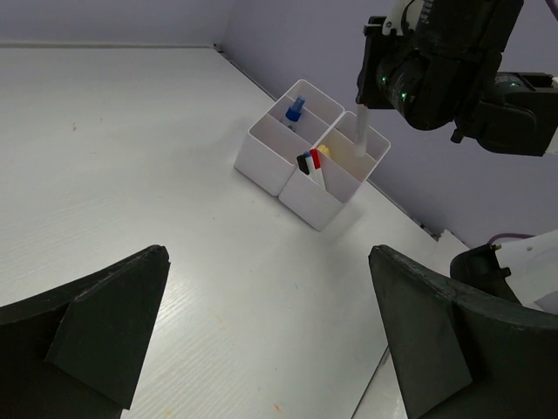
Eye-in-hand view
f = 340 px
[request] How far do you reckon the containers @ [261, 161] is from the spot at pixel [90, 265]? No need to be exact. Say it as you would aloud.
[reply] Twenty-eight centimetres.
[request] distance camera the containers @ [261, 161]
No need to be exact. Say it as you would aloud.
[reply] Fifty-two centimetres.
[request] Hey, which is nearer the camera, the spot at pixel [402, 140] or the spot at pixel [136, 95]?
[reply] The spot at pixel [136, 95].
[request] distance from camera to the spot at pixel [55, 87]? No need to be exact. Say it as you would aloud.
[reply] Forty-nine centimetres.
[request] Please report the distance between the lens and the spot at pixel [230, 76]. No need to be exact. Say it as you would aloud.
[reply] Seventy-eight centimetres.
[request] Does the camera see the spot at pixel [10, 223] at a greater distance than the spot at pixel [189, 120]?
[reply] No.
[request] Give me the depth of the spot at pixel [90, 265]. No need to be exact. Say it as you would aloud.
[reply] Thirty-four centimetres.
